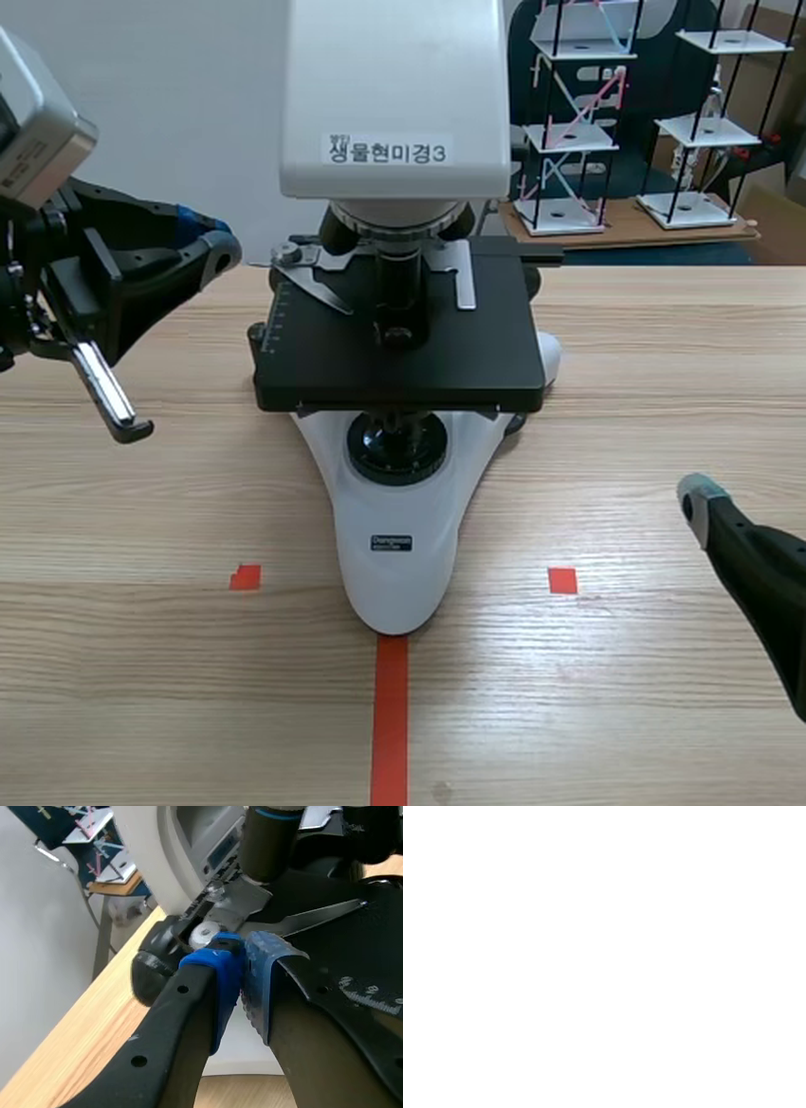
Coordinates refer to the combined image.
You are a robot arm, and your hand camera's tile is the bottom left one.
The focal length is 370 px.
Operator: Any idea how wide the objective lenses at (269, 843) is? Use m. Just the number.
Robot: 0.020
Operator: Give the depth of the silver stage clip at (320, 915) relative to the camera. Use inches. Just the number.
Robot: 6.1
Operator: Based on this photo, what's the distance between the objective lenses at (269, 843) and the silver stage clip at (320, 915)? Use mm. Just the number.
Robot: 38
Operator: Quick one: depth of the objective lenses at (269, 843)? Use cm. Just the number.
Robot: 14.2
